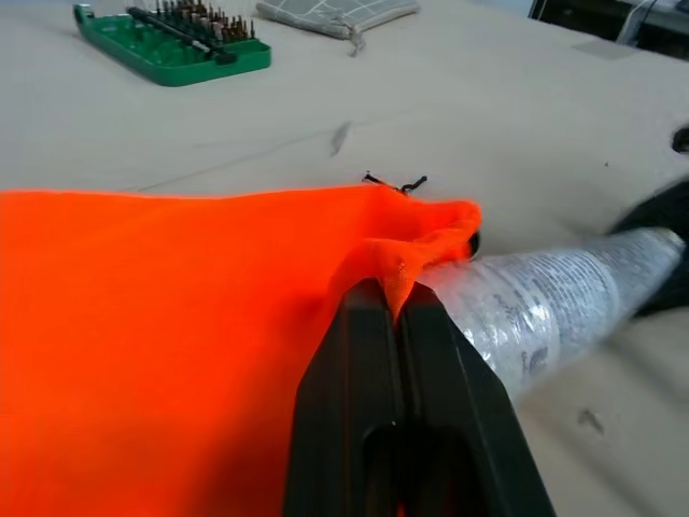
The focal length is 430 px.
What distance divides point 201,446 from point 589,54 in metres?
0.602

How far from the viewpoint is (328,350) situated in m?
0.069

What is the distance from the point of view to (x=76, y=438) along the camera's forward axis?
0.107 metres

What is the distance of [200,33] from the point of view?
35.3cm

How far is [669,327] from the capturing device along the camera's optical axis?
17.0 cm

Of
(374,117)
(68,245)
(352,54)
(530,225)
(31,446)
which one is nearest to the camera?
(31,446)

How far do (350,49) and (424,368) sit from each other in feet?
1.419

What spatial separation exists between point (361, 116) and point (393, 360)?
266mm

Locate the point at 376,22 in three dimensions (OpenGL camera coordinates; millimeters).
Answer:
(36, 279, -494)

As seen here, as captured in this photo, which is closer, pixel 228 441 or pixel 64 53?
pixel 228 441

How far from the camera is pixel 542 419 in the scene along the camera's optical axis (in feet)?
0.439

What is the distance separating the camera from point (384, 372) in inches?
2.48

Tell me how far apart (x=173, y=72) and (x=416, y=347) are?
320 millimetres

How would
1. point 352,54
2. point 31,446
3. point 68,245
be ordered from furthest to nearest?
point 352,54, point 68,245, point 31,446

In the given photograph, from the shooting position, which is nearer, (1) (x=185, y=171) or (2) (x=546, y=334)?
(2) (x=546, y=334)

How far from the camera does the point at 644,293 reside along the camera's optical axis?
0.160 metres

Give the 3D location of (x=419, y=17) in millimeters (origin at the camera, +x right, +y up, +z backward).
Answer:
(99, 324, -563)

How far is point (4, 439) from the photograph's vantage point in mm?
104

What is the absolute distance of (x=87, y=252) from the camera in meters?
0.148

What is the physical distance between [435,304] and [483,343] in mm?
37

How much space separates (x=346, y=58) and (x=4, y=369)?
37.6 cm

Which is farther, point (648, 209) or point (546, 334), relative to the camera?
point (648, 209)

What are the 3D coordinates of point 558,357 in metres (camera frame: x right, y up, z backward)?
(0.065, -0.030, -0.128)
